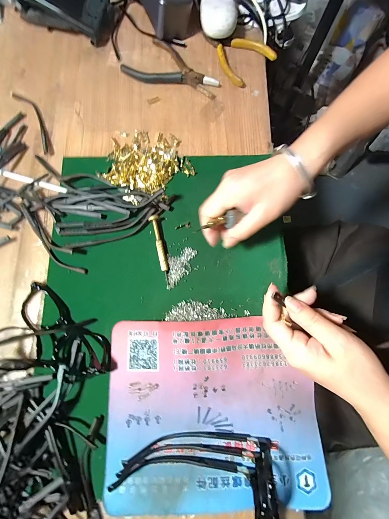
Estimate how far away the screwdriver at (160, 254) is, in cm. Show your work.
Edges: (151, 216), (168, 284)
Actual size parallel to the image plane ≈ 9.3 cm
Size in pixels = √((168 − 151)² + (284 − 216)²) = 70 px
Focal length ≈ 220 px
Distance from the camera = focal length × actual size ÷ size in pixels = 220 × 9.3 ÷ 70 = 29.2 cm
